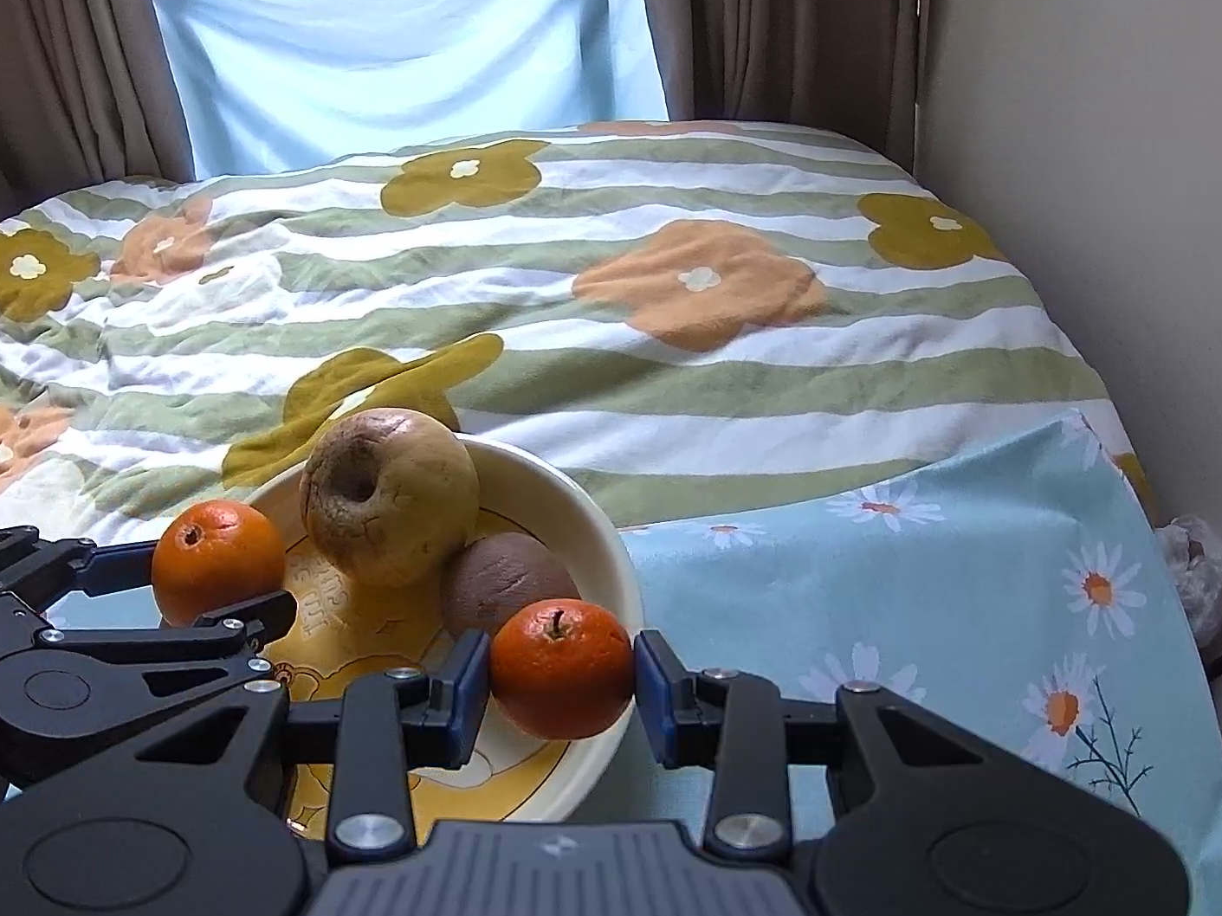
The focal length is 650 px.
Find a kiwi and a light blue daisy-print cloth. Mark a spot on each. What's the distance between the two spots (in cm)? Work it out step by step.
Kiwi: pixel (511, 588), depth ≈ 22.3 cm
Light blue daisy-print cloth: pixel (940, 583), depth ≈ 24.6 cm
Offset in the image plane ≈ 18.4 cm
Depth offset = 24.6 − 22.3 = 2.3 cm
Straight-line distance = √(offset in the image plane² + depth offset²) = √(18.4² + 2.3²) = 18.5 cm
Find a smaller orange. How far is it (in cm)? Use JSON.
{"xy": [563, 667], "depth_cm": 12.3}
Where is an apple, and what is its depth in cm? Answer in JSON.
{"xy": [390, 497], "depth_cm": 22.7}
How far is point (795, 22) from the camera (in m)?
0.95
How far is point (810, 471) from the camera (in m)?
0.51
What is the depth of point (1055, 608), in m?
0.23
